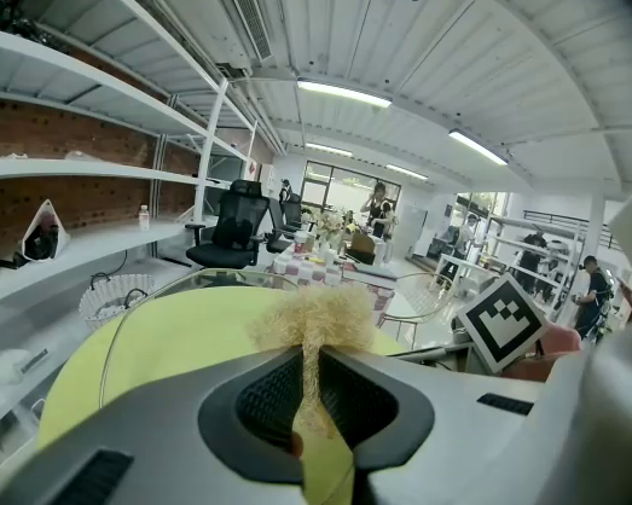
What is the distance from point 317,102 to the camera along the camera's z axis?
9.295 ft

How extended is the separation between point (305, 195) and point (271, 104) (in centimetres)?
256.6

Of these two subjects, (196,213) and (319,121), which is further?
(319,121)

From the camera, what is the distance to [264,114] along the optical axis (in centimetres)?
293.8

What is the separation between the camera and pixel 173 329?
0.250 metres

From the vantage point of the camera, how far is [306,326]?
0.102 meters

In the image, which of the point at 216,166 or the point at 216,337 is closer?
the point at 216,337

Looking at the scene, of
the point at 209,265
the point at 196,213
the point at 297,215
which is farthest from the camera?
the point at 297,215

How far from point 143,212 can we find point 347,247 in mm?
1459

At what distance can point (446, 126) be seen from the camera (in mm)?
2144

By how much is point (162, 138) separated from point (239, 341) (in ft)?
6.943

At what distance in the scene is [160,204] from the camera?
61.78 inches

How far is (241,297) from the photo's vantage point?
0.408 metres

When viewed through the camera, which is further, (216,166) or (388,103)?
(216,166)

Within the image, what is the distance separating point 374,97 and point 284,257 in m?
2.321

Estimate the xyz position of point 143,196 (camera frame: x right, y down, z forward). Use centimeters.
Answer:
(-167.2, -56.1, 131.3)

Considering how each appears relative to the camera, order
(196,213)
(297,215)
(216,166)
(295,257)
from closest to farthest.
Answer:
(295,257)
(196,213)
(216,166)
(297,215)

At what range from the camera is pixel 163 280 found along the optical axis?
1.221 meters

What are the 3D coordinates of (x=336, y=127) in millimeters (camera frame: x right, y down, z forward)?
(495, -2903, 3755)

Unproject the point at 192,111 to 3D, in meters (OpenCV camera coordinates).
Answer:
(-1.411, -1.656, 1.546)

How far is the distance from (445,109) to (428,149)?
1642mm

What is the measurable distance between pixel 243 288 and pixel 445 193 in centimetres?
637.0

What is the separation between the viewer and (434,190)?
193.60 inches
